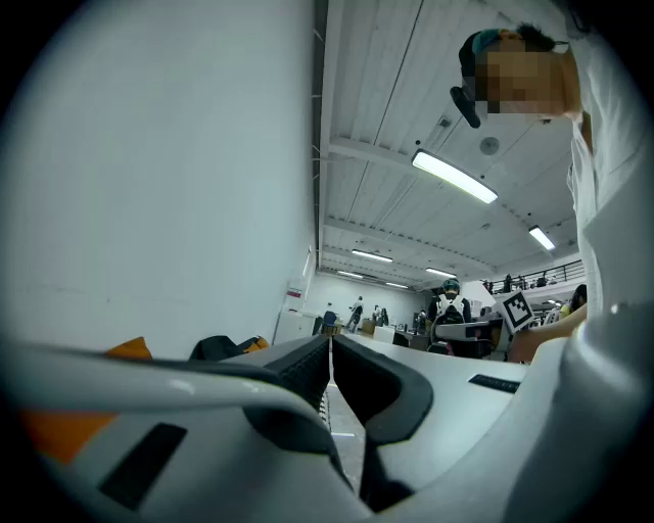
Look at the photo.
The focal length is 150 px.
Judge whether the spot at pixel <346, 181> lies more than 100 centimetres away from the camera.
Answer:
Yes
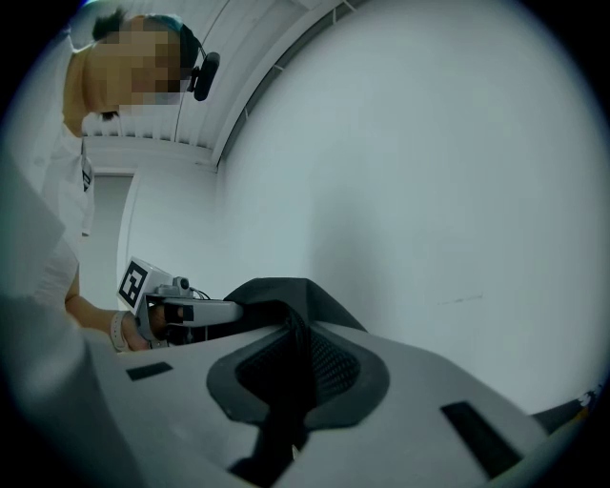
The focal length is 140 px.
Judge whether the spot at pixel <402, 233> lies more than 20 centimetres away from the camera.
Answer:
Yes
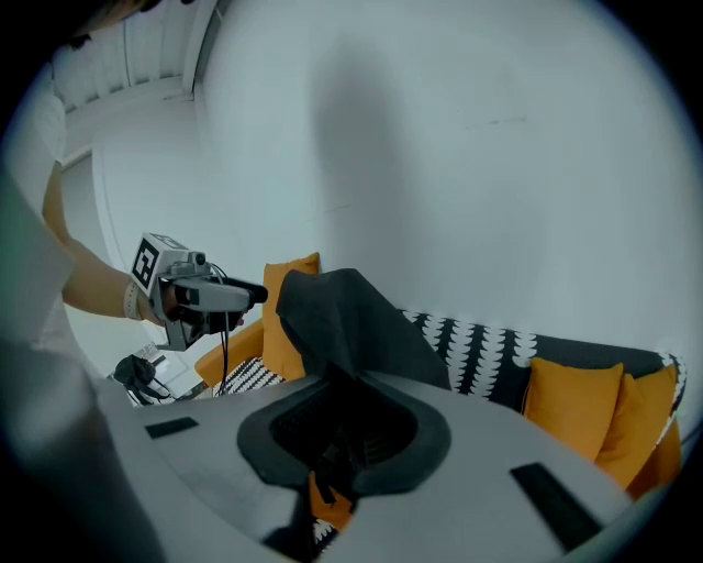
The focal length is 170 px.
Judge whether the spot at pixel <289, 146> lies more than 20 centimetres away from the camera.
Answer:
Yes
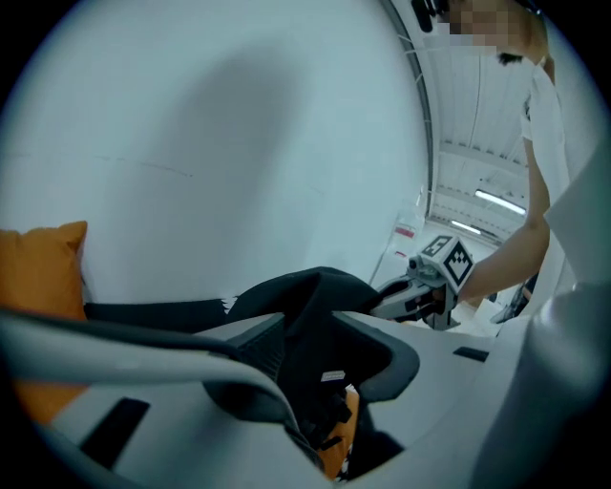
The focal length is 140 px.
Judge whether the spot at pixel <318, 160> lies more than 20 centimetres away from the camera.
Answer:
Yes
